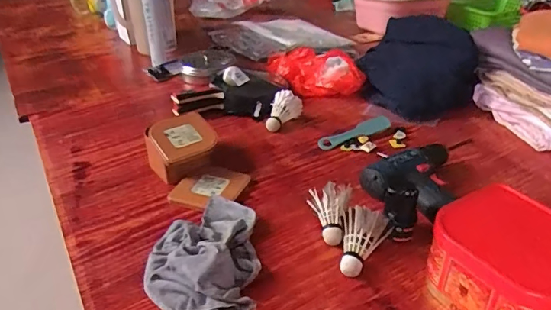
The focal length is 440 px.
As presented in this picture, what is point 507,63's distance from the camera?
0.851m

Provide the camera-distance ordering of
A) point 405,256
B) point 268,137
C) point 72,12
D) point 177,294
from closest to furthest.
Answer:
point 177,294
point 405,256
point 268,137
point 72,12

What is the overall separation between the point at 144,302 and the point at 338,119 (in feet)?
1.784

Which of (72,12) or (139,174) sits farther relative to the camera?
(72,12)

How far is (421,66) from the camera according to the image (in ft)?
3.095

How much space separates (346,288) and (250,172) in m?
0.277

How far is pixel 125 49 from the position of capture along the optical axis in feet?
4.168

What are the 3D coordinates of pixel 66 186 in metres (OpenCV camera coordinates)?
(-0.336, 0.051, 0.716)

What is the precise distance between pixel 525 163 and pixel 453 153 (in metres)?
0.122

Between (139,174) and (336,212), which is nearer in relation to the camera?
(336,212)

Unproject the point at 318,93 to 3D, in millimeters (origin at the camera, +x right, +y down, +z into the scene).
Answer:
(95, -135, 975)

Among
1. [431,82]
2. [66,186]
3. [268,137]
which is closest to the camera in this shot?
[66,186]

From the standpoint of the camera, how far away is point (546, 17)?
860mm

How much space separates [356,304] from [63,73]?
0.948 meters

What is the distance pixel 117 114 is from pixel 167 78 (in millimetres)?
184

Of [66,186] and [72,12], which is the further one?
[72,12]

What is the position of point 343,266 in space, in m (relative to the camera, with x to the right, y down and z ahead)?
(0.083, 0.135, 0.543)

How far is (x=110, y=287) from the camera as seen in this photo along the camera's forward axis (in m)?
0.543

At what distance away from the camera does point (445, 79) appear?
3.050ft

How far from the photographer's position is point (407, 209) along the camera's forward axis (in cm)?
57.1

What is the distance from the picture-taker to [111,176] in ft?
2.413

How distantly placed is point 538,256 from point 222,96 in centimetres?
63.3

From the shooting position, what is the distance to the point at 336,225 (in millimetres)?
587
